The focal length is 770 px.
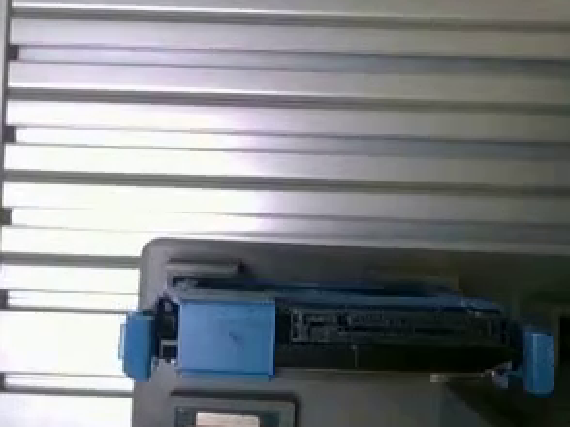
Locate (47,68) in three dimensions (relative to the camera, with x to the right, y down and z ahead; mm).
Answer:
(-116, -71, 365)

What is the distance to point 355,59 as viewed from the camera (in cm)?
36.8

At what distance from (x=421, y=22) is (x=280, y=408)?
0.193m

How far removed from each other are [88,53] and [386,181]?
15.7 centimetres

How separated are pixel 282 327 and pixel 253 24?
0.201 m

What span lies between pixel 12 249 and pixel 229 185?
11.0 centimetres

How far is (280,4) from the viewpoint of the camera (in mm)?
367

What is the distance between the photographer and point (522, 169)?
37.0 cm

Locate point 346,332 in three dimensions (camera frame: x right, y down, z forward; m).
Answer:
(0.016, 0.032, 0.210)

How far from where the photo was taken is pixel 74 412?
0.362m

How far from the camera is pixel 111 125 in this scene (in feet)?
1.199

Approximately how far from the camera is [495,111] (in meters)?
0.370

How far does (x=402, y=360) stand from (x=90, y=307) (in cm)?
19.8

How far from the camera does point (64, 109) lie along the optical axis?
1.197ft

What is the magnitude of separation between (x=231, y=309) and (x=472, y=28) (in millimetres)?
227

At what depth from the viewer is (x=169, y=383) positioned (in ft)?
1.155

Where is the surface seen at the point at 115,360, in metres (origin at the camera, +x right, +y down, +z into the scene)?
(-0.081, 0.070, 0.363)

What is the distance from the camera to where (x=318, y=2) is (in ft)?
1.207
